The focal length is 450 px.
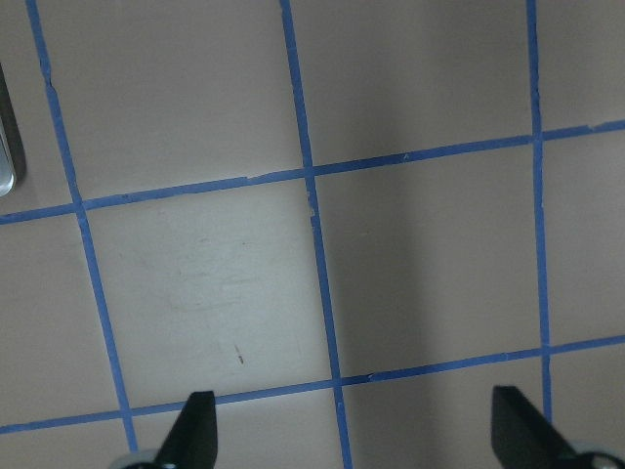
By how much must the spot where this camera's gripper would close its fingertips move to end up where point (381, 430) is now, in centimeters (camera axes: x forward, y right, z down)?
(36.2, 6.3, 16.9)

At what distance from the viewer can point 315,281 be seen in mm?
485

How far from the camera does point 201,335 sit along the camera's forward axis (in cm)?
49.2

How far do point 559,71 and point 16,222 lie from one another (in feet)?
1.878

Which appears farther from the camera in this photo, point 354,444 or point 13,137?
point 354,444

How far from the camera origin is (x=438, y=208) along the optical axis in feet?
1.559

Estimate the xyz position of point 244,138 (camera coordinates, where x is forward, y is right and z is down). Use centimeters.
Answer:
(45.4, -7.3, -9.6)

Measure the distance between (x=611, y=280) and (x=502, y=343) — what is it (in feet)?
0.452

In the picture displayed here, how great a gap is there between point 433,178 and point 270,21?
0.734ft

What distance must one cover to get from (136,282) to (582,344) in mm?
499

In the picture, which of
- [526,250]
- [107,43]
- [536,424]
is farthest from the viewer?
[526,250]

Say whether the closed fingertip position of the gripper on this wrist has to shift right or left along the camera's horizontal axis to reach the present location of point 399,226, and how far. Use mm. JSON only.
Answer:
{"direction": "right", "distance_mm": 76}

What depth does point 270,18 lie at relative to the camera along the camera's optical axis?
43.4 cm

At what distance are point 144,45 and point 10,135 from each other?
6.30 inches

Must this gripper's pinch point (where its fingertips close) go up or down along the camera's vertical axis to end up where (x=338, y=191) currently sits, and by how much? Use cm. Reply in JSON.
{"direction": "up", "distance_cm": 10.2}

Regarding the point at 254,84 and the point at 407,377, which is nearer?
the point at 254,84

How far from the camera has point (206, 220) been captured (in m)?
0.468

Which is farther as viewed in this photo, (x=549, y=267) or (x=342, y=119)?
(x=549, y=267)

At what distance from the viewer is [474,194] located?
0.474m

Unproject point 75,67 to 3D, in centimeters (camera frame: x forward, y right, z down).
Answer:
(43.6, -23.3, -16.1)

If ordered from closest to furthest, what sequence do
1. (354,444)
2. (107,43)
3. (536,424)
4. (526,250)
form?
(536,424)
(107,43)
(526,250)
(354,444)

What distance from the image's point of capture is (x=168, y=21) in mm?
431

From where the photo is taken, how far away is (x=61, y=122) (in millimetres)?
445

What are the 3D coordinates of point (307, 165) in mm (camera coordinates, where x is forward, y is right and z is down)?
(462, -10, -70)

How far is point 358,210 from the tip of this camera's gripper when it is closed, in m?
0.325

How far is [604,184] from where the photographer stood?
0.477 meters

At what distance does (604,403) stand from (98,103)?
25.47 inches
